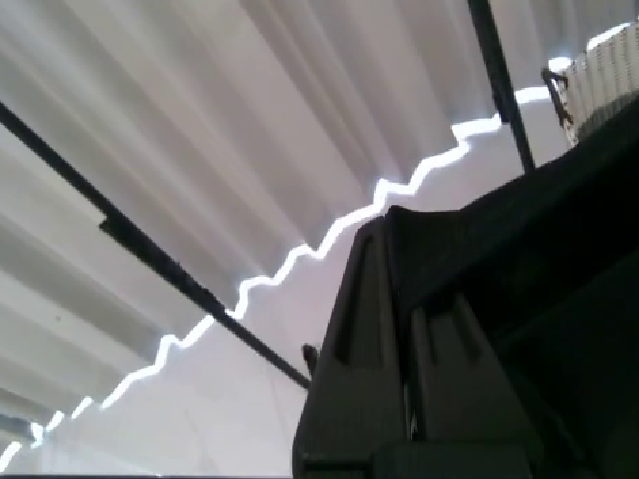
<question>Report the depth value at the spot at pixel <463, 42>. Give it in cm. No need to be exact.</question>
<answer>Approx. 132 cm</answer>
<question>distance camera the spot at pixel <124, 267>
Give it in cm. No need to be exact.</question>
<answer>Approx. 139 cm</answer>
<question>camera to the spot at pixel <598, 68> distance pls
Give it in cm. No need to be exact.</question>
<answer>Approx. 89 cm</answer>
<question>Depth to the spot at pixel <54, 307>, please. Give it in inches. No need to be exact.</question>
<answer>Approx. 54 in</answer>
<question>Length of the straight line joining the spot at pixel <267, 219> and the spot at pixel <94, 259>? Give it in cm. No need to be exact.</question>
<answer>Approx. 53 cm</answer>
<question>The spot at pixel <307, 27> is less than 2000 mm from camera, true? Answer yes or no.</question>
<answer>Yes</answer>
